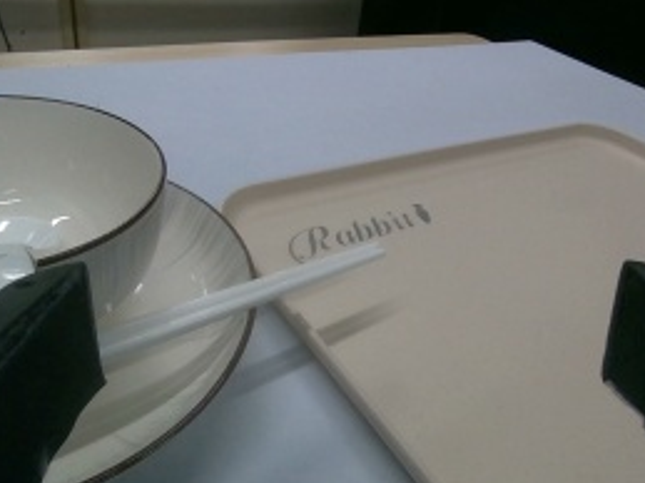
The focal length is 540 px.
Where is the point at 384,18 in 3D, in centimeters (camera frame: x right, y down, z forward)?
(17.1, -62.1, 151.9)

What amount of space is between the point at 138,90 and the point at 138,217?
10.95 inches

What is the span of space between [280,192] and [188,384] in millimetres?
152

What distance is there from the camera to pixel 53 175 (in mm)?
212

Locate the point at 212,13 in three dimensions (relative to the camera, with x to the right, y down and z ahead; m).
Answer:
(-0.341, -0.705, 1.662)

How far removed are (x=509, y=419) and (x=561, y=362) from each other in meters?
0.05

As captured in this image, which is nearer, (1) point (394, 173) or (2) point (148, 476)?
(2) point (148, 476)

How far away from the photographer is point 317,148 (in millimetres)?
380

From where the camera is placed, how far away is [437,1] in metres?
1.35

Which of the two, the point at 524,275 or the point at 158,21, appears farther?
the point at 158,21

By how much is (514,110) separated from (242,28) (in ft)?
4.68

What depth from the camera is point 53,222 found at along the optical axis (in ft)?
0.68

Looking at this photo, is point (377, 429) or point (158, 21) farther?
point (158, 21)

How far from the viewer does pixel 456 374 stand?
23.0 centimetres

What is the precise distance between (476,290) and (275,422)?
0.434 feet

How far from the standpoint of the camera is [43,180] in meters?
0.21

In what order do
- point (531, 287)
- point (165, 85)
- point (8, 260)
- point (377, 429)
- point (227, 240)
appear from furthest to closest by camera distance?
1. point (165, 85)
2. point (531, 287)
3. point (227, 240)
4. point (377, 429)
5. point (8, 260)

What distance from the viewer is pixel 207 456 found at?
182 mm

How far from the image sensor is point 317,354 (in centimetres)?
22.0

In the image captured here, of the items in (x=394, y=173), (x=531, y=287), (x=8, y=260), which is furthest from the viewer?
(x=394, y=173)

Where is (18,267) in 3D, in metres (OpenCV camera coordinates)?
(-0.066, 0.006, 0.114)

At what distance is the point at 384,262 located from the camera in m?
0.28

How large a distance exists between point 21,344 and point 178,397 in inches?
4.74
